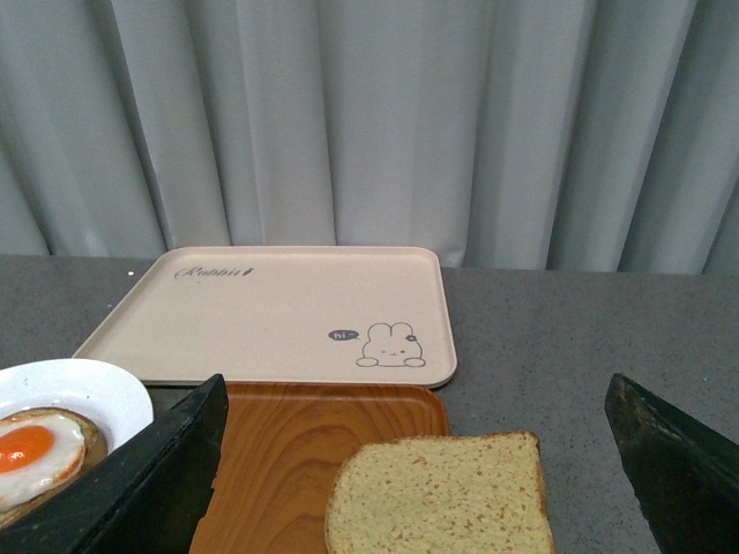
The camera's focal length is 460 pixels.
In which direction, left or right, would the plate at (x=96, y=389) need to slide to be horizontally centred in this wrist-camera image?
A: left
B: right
B
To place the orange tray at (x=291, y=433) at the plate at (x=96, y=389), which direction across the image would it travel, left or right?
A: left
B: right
A
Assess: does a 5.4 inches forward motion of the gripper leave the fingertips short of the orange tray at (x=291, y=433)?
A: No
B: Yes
B
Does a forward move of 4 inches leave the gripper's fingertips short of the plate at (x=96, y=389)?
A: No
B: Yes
B
